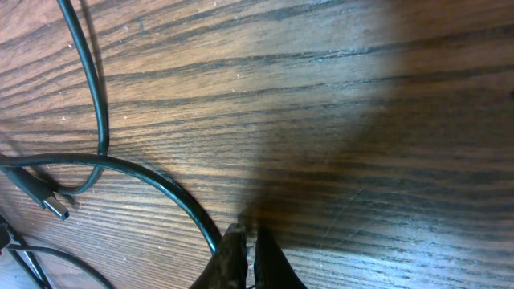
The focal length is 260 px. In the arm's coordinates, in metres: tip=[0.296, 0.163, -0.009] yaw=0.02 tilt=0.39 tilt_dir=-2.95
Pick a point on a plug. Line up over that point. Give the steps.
Plug: at (30, 185)
Going straight down, the gripper lands at: (257, 233)
Gap right in the picture ≈ -0.134 m
Gap up in the picture ≈ -0.013 m (measured parallel to the ground, though from here the point appears above the landing spot)
Picture right, in the arm's axes = (cos(yaw), sin(yaw)) = (cos(0.02), sin(0.02)) = (1.000, 0.020)
Picture up, in the arm's axes = (-sin(yaw), cos(yaw)) = (-0.020, 1.000)
Move = gap right * picture right + gap up * picture up = -0.134 * (1.000, 0.020) + (-0.013) * (-0.020, 1.000) = (-0.134, -0.016) m
New position = tip + move = (0.296, 0.163) + (-0.134, -0.016) = (0.162, 0.147) m
Length of the move = sqrt((-0.134)^2 + (-0.016)^2) = 0.135 m
Lined up already (within 0.02 m)? 0.135 >= 0.02, so no
